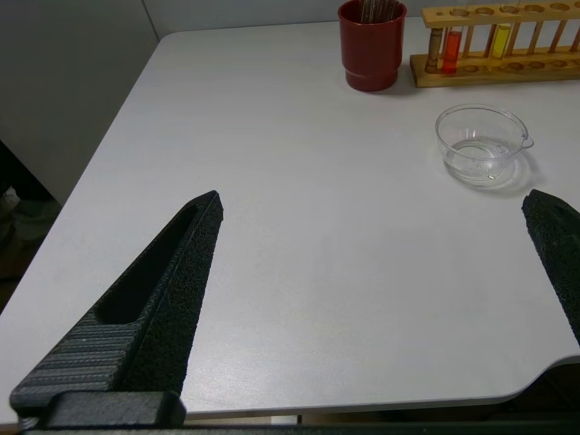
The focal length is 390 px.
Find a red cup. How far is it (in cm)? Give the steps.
Pixel: (371, 41)
Edges: (341, 44), (402, 47)
Apparent size = sqrt((402 - 341)^2 + (47 - 44)^2) = 61 px
Actual size: about 7.5 cm
Distance from the camera = focal length * actual size / apparent size = 390 * 7.5 / 61 = 48.0 cm
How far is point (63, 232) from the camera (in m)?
0.371
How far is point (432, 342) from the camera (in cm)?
28.1
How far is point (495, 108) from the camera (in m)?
0.449
